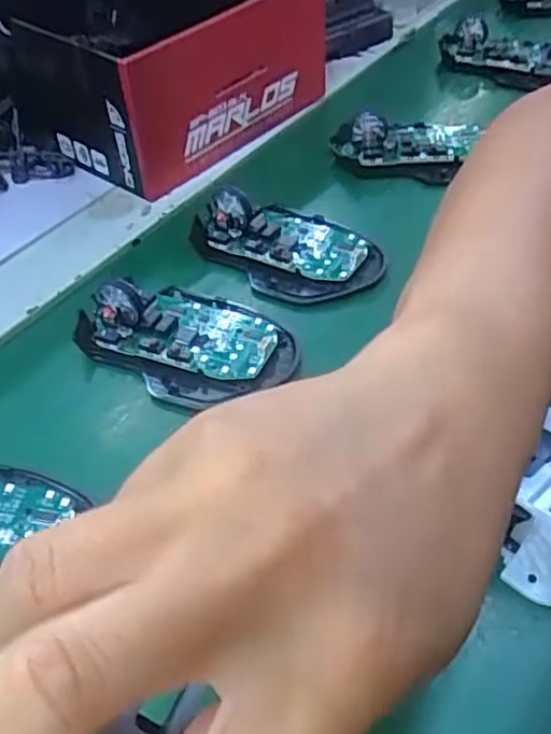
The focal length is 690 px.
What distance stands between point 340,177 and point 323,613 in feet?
1.29

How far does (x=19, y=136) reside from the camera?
49.6 centimetres

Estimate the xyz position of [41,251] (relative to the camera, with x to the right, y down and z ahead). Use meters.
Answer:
(-0.146, -0.071, 0.437)

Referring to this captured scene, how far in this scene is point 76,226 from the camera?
1.482 ft

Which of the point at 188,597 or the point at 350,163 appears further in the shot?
the point at 350,163

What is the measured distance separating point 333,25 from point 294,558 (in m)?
0.57

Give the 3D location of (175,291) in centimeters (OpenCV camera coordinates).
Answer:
(-5.6, -4.2, 39.4)

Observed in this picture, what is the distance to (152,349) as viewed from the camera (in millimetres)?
353

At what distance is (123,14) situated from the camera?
0.64 meters

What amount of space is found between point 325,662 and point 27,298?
0.34m

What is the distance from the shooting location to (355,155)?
1.568 feet

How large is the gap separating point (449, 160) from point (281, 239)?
0.14 meters

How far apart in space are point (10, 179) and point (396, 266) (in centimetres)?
27.8

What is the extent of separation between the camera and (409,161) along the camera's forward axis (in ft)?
1.55

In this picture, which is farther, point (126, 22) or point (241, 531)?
point (126, 22)

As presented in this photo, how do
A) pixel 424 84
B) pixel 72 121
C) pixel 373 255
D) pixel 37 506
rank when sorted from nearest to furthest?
pixel 37 506
pixel 373 255
pixel 72 121
pixel 424 84

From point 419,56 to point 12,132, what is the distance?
0.34 metres

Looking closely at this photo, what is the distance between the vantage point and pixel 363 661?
11.5 centimetres

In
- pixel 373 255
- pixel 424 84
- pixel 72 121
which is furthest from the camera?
pixel 424 84

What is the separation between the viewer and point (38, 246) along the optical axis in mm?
440

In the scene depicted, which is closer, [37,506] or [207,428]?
[207,428]

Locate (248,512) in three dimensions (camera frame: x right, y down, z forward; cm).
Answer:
(-0.5, 2.7, 12.6)

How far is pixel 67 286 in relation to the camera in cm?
40.7
